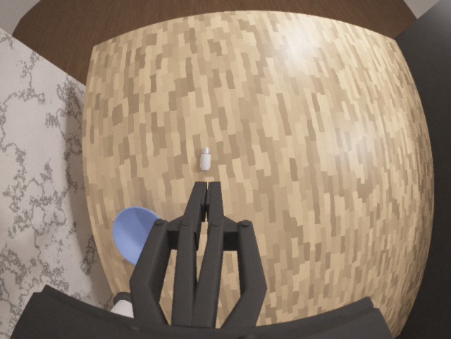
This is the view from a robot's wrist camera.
forward distance from fingertips along the approach axis to the plug at pixel [205, 159] = 204 mm
finger alignment to the bowl at pixel [132, 231] = left: 189 mm, down: 197 mm
side offset from the fingertips to the plug at pixel [205, 159] = left: 20 mm
point [220, 299] vertical misalignment, end effector frame = down: 353 mm
point [151, 180] lateral offset from the jaws = left: 137 mm
the bowl at pixel [132, 231] along-axis offset from the jaw tips = 151 mm
three-part end effector move to point [109, 236] = left: 262 mm, down: 220 mm, forward: 147 mm
approach-axis distance from the jaw tips to point [220, 299] = 78 mm
